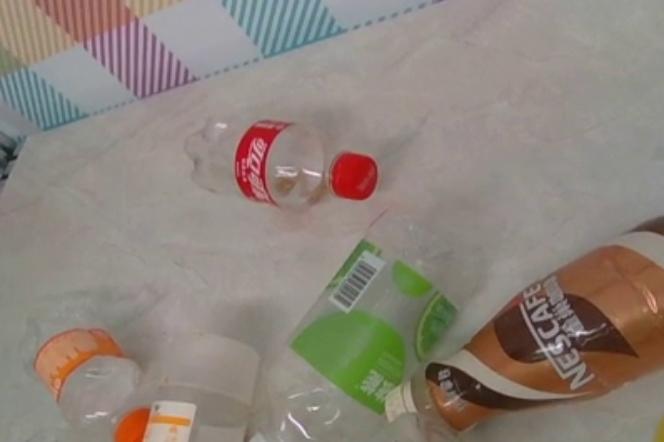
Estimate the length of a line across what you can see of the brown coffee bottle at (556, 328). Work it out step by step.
Physical size: about 5.5 cm
Endpoints: (533, 283), (592, 397)
Size in pixels = sqrt((592 - 533)^2 + (397 - 283)^2) = 128 px
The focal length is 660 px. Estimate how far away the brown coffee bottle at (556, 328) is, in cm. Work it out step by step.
Distance = focal length * physical size / size in pixels = 660 * 5.5 / 128 = 28.4 cm
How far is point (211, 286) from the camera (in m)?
0.497
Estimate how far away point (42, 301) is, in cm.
60.5
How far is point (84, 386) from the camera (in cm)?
43.2
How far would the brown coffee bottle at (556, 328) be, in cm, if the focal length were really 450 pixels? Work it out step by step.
Distance = focal length * physical size / size in pixels = 450 * 5.5 / 128 = 19.3 cm
